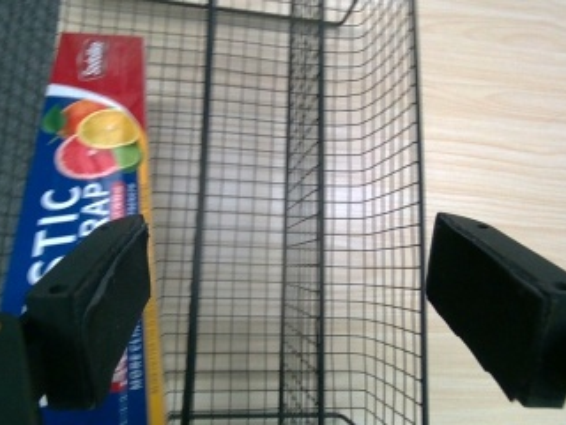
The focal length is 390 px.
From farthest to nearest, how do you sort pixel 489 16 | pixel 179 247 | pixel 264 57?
pixel 489 16, pixel 264 57, pixel 179 247

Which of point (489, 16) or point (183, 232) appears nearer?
point (183, 232)

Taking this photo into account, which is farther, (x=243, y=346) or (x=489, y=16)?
(x=489, y=16)

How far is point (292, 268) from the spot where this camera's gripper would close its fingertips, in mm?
218

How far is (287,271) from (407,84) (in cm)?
21.6

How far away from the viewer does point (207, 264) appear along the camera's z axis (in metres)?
0.317

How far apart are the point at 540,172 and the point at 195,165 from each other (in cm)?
34.3

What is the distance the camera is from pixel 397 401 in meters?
0.340

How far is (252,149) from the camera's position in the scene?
1.108ft

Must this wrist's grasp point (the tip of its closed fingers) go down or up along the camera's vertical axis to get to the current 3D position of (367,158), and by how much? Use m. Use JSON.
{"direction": "up", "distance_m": 0.057}

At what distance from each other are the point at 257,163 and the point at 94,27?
0.609ft

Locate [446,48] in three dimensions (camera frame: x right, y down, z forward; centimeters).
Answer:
(16.4, -16.5, 39.9)

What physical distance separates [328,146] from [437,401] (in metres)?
0.246

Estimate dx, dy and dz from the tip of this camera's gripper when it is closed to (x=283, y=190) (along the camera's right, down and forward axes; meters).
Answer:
(0.000, -0.027, 0.226)

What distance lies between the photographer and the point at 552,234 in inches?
15.71

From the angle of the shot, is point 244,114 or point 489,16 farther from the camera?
point 489,16

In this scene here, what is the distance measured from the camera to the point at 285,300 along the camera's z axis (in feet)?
1.088

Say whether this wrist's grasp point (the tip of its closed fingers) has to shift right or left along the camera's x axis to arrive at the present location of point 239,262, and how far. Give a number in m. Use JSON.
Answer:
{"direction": "left", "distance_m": 0.037}

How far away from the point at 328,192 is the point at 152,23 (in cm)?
21.7

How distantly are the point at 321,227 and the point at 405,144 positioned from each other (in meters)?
0.220

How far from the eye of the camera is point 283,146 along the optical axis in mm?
345

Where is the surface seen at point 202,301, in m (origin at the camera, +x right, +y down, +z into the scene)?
(-0.067, 0.074, 0.313)

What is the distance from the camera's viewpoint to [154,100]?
325 mm

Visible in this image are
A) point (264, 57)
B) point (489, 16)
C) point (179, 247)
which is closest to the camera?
point (179, 247)

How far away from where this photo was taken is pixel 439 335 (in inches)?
14.04

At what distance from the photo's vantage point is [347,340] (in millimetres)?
337

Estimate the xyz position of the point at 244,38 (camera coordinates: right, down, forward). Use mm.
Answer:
(-36, -160, 351)
